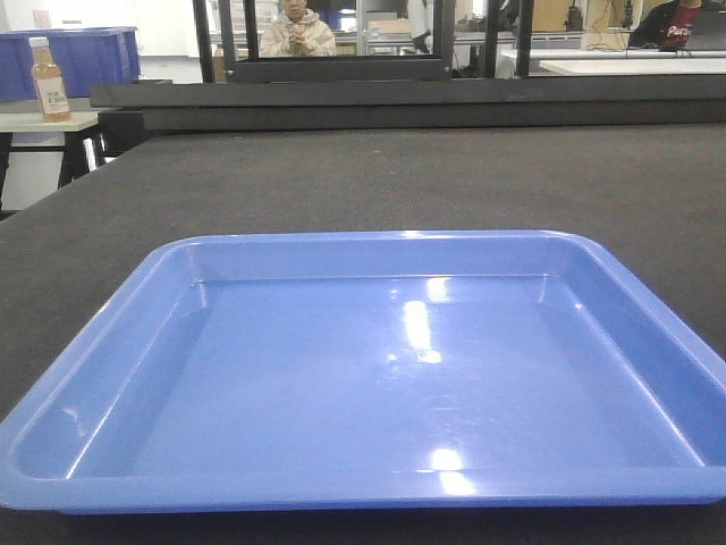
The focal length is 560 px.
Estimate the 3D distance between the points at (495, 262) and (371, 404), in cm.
18.4
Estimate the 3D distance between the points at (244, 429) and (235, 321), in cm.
11.0
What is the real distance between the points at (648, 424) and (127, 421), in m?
0.26
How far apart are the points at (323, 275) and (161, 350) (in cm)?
13.7
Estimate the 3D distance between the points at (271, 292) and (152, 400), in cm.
13.2
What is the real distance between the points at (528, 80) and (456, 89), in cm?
12.4
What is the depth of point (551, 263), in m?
0.43
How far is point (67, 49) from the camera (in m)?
1.50
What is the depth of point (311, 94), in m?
0.97
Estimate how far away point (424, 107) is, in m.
0.97
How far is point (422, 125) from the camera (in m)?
0.98
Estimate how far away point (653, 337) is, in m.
0.30
